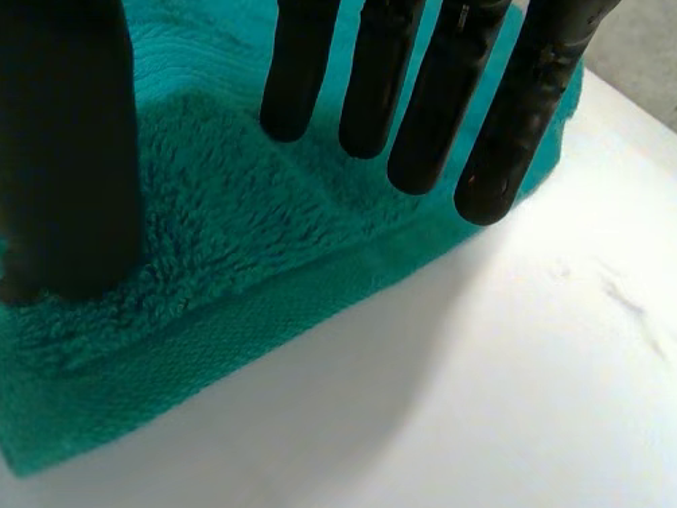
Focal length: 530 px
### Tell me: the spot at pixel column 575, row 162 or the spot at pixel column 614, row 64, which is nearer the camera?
The spot at pixel column 575, row 162

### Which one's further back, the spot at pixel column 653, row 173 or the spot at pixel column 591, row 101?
The spot at pixel column 591, row 101

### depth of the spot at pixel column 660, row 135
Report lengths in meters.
About 0.460 metres

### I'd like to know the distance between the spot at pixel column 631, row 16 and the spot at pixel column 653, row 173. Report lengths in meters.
About 0.235 metres

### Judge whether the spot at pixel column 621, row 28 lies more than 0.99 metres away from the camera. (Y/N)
N

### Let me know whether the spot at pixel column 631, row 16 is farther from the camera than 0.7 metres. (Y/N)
N

